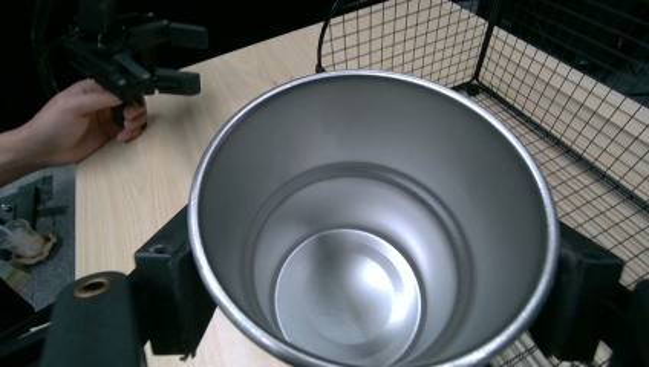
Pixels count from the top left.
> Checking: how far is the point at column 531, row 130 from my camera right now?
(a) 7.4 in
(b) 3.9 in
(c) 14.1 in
(c)
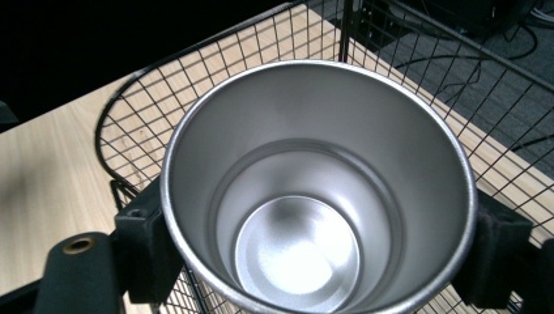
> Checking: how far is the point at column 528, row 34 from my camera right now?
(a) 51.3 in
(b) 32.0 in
(a)
